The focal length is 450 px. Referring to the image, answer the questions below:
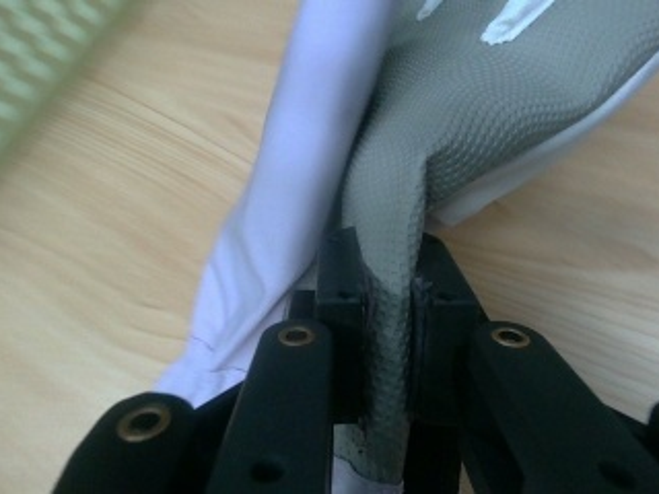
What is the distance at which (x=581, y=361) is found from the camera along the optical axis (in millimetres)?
140

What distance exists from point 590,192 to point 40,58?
0.278 metres

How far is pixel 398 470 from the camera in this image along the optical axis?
0.076 m

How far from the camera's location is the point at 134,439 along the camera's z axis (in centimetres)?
5.3

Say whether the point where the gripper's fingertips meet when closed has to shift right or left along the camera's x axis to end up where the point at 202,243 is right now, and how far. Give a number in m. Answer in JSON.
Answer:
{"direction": "left", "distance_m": 0.065}

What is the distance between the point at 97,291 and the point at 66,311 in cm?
1.6

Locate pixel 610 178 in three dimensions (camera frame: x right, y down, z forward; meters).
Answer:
(0.104, -0.025, 0.163)

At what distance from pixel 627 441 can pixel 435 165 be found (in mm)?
54

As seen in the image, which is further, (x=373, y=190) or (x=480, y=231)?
(x=480, y=231)

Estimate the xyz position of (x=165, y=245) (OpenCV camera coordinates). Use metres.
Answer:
(-0.073, 0.000, 0.202)

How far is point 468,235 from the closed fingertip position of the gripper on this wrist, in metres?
0.070

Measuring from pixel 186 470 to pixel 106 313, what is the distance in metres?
0.162

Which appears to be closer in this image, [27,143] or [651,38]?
[651,38]

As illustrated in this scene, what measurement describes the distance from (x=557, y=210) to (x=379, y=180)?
107 mm

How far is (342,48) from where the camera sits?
86mm

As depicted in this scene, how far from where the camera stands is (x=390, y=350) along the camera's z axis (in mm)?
79

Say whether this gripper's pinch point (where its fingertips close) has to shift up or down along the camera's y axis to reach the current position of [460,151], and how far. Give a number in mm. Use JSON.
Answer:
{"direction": "up", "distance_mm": 25}

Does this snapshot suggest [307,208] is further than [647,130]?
No

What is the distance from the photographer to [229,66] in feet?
0.795

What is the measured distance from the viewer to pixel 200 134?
22.6 cm

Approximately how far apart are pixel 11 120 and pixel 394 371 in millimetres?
263

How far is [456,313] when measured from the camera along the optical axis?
70mm

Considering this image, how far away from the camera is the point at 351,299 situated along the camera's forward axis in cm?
7.2

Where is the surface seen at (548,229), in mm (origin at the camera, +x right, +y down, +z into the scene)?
(79, -6, 161)

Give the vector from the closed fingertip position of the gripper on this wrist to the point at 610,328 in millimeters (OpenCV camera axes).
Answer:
(81, 20, 30)

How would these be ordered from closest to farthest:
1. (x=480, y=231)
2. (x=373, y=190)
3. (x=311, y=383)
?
(x=311, y=383) → (x=373, y=190) → (x=480, y=231)

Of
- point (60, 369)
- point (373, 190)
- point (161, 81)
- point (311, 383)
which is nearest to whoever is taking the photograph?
point (311, 383)
